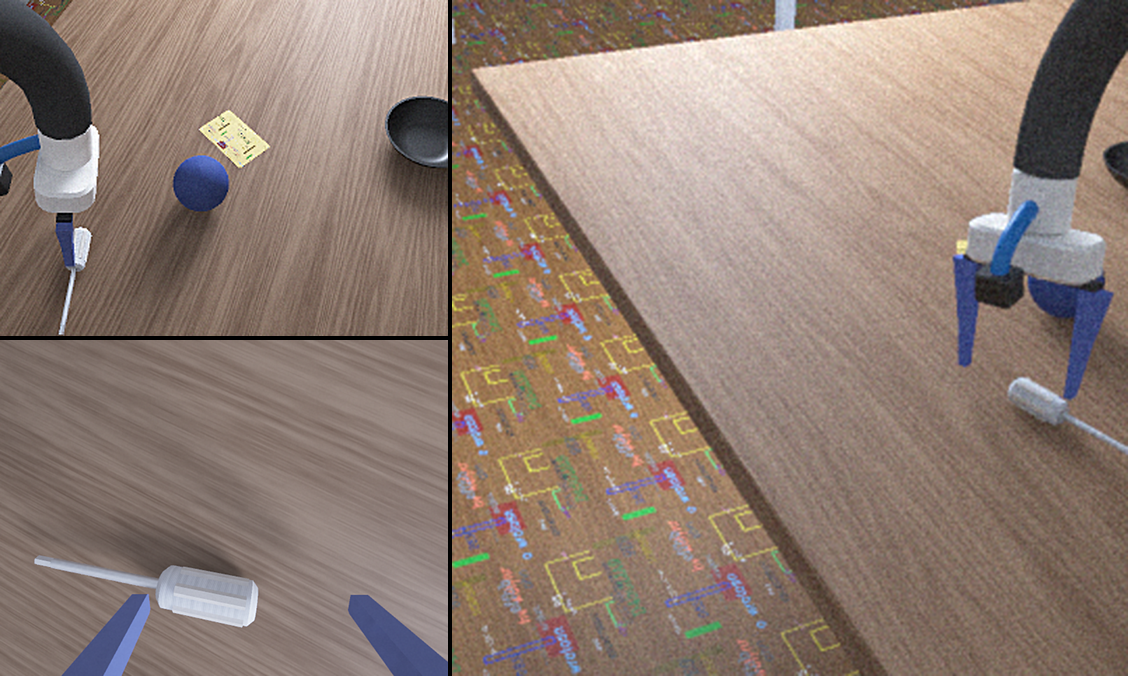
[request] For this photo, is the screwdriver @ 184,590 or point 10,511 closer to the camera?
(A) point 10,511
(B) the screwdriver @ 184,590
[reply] B
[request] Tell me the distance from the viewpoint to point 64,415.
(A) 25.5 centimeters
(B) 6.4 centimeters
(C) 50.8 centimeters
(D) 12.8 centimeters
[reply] D
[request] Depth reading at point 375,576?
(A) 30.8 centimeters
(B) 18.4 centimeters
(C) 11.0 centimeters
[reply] C
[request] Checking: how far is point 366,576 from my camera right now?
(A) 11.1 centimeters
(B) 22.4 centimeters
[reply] A
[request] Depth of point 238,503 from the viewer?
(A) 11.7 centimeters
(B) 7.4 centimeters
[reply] A
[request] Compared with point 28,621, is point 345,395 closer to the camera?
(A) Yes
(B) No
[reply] A
